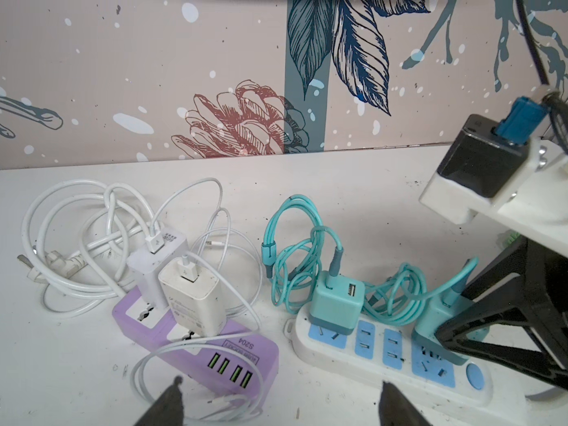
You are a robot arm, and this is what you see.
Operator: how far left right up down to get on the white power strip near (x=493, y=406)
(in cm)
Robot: It needs 16.8 centimeters right and 11.8 centimeters down.
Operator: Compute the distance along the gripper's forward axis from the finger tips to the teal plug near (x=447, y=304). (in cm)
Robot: About 10.0 centimeters.
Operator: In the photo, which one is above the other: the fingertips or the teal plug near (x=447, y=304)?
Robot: In the photo, the teal plug near (x=447, y=304) is above the fingertips.
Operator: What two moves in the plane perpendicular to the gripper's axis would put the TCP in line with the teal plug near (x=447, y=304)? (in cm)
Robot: Move 12.6 centimeters right and 4.6 centimeters down.
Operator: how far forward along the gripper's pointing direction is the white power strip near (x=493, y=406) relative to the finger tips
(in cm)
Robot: About 7.3 centimeters.
